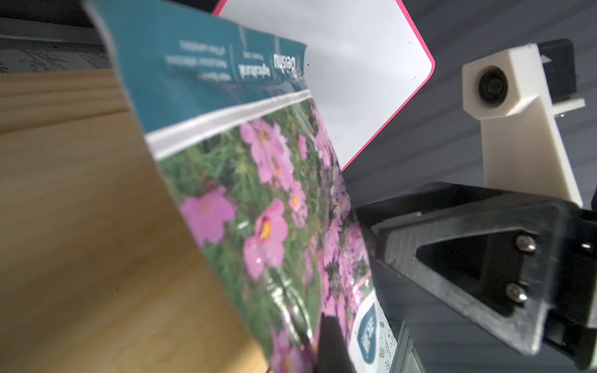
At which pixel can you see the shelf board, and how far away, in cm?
[41, 226], 10.2 cm

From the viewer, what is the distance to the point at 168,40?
64 mm

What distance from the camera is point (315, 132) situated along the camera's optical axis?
0.137 m

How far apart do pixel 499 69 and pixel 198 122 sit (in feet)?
0.544

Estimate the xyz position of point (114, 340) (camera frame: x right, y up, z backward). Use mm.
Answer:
(-68, -53, -109)

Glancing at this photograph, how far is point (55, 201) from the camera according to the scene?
10.6 cm

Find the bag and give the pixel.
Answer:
(257, 192)

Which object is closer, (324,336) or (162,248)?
(324,336)

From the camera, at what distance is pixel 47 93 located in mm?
111

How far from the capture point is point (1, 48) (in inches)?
10.95

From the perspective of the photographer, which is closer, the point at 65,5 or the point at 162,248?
the point at 162,248

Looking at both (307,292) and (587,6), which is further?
(587,6)

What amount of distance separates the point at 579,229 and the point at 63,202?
0.227m

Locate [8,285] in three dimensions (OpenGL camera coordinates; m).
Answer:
(-0.090, -0.029, -0.092)

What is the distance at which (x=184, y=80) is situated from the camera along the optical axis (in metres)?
0.065

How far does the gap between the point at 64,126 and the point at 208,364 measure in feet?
0.367

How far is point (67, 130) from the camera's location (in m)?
0.115

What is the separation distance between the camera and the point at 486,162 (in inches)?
6.99

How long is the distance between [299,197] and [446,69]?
55.5 cm
